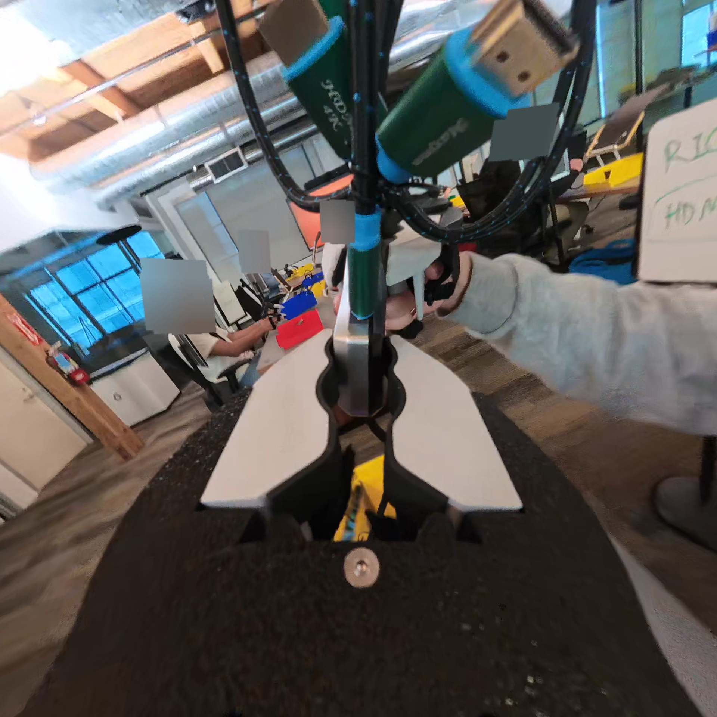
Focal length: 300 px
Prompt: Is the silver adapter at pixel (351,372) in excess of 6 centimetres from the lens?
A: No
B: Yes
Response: B

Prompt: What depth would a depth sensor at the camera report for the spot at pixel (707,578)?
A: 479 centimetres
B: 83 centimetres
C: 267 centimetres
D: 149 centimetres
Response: B

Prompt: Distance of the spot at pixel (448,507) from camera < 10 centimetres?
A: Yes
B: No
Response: A

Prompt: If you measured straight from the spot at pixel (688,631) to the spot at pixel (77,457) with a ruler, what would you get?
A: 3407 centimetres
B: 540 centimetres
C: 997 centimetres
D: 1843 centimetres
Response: B

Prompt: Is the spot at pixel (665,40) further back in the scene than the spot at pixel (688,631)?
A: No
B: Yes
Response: B

